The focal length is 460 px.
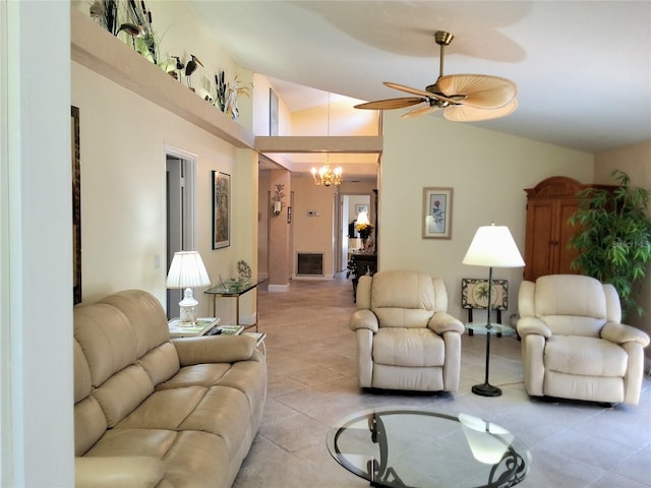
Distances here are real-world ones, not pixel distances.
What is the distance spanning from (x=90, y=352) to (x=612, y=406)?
12.6 ft

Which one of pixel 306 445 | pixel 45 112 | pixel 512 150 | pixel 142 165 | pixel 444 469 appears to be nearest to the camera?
pixel 45 112

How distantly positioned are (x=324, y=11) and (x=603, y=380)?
11.6ft

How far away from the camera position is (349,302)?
323 inches

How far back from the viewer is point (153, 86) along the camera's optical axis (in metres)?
3.38

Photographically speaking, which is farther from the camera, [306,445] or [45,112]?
[306,445]

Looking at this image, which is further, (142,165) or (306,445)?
(142,165)

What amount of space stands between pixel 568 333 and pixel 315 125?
20.4ft

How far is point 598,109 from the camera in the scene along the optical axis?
13.2 feet

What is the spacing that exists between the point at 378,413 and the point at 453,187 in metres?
3.80

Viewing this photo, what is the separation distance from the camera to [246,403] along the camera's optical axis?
267cm

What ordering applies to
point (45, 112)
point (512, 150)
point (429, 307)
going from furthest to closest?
point (512, 150) > point (429, 307) > point (45, 112)

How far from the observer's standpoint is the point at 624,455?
292 cm

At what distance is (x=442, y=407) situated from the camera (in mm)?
3664

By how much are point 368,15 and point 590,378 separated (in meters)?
3.22

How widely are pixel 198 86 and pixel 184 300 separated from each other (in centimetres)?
219

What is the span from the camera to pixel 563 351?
3668 millimetres

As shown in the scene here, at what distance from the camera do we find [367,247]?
987 centimetres

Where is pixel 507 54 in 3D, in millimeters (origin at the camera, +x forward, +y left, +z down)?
(3336, -1316, -1375)

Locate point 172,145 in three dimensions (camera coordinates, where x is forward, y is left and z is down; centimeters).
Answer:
(414, 138, -88)

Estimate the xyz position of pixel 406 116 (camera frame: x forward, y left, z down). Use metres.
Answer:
(3.95, -0.69, -1.10)

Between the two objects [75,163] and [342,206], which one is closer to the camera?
[75,163]

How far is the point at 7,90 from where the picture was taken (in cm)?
61
